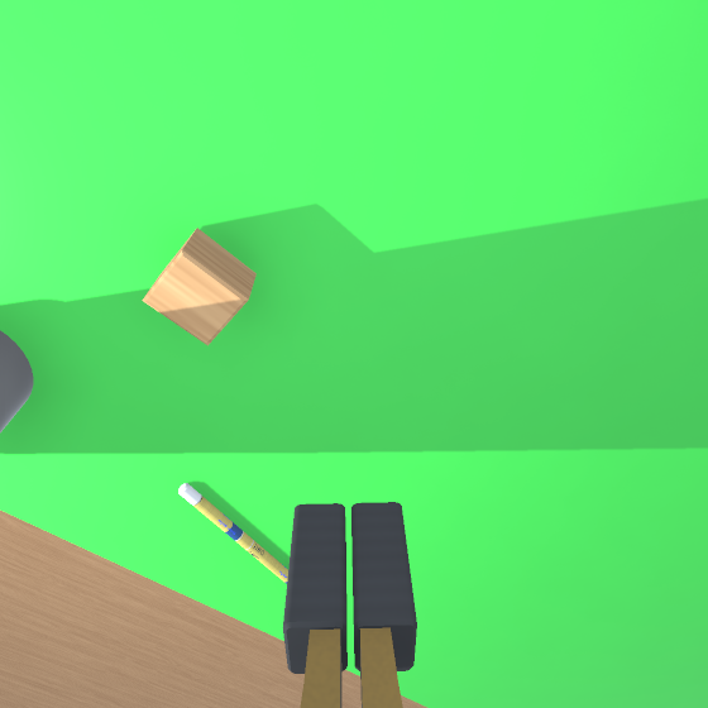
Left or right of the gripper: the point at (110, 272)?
Left
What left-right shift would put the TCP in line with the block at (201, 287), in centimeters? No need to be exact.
6 centimeters left
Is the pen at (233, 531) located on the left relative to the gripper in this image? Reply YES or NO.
YES
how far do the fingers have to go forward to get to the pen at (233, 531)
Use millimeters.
180 millimeters
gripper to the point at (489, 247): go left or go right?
Right
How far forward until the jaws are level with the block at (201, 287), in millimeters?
154 millimeters
